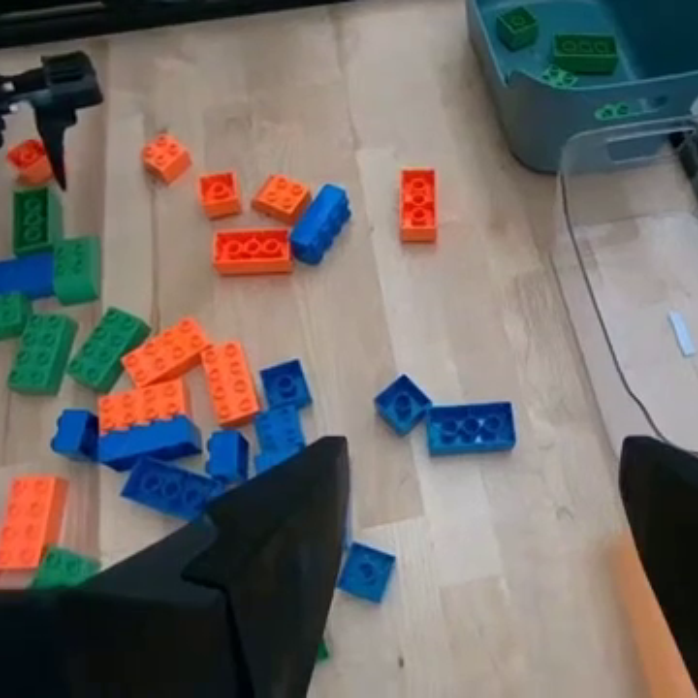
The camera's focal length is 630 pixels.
To shift the view from the blue block at [468, 427] toward the orange block at [41, 491], should the camera pan left or right?
left
Imagine showing someone this image flipped left-to-right; which object would they see farther right, the blue block at [468, 427] or the orange block at [41, 491]?
the orange block
